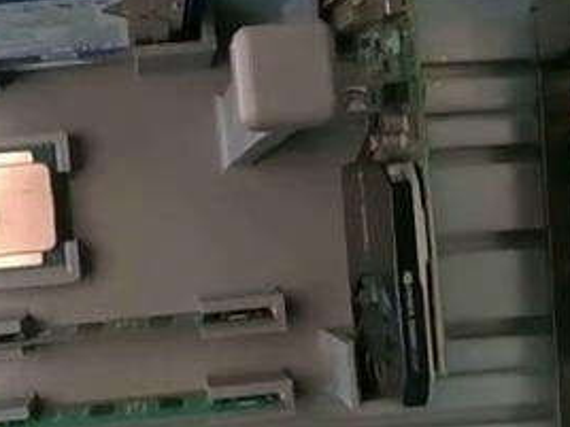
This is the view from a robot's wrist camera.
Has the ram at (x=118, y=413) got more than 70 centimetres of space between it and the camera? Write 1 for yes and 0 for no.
0

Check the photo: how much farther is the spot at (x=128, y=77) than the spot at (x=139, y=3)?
9.1 centimetres.

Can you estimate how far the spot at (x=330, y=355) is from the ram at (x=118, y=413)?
9.4 centimetres.

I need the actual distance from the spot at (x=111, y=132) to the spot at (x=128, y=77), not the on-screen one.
2.6 centimetres.

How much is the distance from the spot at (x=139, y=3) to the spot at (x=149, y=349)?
15.8 centimetres.

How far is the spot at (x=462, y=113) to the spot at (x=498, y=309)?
9.1 centimetres.

